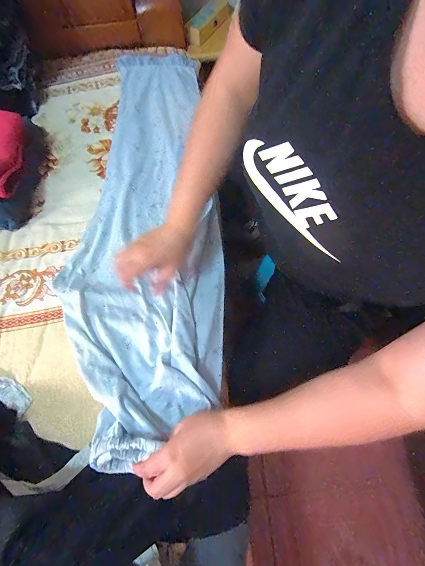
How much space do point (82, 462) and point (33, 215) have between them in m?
0.490

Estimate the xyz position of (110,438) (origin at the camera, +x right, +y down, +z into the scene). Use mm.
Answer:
(-137, 209, 358)

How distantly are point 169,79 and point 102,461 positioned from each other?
830mm

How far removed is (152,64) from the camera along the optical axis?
2.272ft

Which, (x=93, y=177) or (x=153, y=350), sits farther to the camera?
(x=93, y=177)

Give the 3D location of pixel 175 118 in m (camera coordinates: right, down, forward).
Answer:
(-0.089, -0.396, 0.641)

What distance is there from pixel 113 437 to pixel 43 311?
262 millimetres

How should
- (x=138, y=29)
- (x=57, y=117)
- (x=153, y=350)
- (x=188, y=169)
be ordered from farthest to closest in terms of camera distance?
(x=138, y=29) → (x=57, y=117) → (x=153, y=350) → (x=188, y=169)

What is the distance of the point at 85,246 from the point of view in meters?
0.517

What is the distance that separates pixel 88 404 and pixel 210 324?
237 mm

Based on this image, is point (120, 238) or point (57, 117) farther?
point (57, 117)

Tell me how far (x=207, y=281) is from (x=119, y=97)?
1.764ft

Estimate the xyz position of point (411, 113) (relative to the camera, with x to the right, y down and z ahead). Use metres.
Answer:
(0.134, -0.114, 0.179)

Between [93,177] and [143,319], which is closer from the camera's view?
[143,319]

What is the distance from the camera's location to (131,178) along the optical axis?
0.579 metres

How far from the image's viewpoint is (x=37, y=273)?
1.677 feet

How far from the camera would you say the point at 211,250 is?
544 millimetres

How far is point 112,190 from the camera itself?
0.572m

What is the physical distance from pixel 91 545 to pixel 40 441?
6.46 inches

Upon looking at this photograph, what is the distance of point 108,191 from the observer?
0.571 meters

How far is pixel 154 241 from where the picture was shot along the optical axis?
1.348ft

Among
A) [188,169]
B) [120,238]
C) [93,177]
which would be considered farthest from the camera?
[93,177]

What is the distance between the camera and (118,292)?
18.97 inches
